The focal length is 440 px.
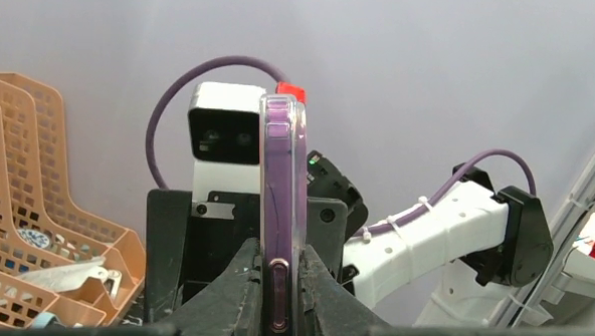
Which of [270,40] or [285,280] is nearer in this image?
[285,280]

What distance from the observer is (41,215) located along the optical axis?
67.2 centimetres

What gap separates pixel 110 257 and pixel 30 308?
15.8cm

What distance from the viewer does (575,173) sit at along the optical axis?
2.503 ft

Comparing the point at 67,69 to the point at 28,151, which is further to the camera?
the point at 67,69

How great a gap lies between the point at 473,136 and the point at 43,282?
69.6cm

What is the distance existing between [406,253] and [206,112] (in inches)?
9.46

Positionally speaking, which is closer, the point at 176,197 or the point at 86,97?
the point at 176,197

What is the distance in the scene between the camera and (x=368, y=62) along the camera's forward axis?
725 millimetres

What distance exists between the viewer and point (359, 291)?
1.198 feet

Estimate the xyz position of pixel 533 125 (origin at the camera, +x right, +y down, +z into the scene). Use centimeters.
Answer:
(39.9, -7.1, 74.7)

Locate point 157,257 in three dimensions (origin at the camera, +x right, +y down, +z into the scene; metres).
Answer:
(-0.069, 0.044, 0.209)

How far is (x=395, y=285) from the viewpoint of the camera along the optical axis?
39.3 centimetres

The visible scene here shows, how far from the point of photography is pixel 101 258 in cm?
59.9

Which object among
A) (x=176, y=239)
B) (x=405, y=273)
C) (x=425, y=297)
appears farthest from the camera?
(x=425, y=297)

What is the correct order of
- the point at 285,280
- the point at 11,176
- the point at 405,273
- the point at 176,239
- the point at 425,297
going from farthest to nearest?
the point at 425,297, the point at 11,176, the point at 405,273, the point at 176,239, the point at 285,280

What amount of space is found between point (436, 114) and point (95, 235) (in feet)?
2.07

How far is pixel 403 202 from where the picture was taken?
0.78m

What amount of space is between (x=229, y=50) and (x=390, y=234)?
1.491 feet

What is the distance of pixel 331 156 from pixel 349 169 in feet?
0.13

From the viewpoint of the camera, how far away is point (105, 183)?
2.519 feet

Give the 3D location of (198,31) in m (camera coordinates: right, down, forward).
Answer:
(-0.160, -0.220, 0.716)

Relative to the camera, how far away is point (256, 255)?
124mm
